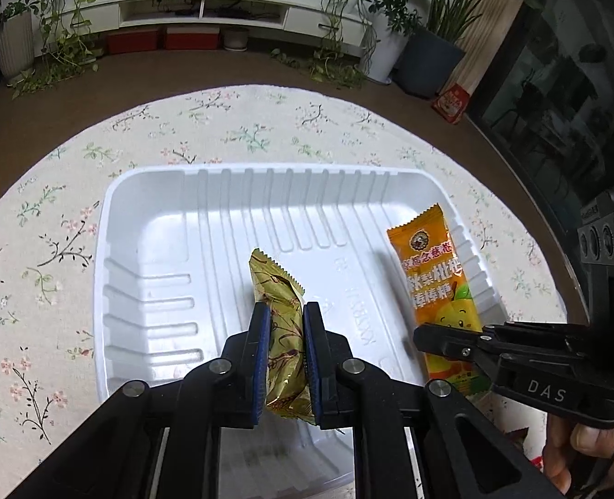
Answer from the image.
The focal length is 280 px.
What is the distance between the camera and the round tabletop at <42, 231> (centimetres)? 14 cm
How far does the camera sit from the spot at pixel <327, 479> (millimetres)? 124 mm
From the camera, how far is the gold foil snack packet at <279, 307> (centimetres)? 12 cm
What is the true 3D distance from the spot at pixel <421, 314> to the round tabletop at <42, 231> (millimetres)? 285 mm
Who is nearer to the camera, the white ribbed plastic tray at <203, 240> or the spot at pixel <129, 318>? the spot at pixel <129, 318>
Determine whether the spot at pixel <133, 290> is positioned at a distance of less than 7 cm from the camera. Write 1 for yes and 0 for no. 0
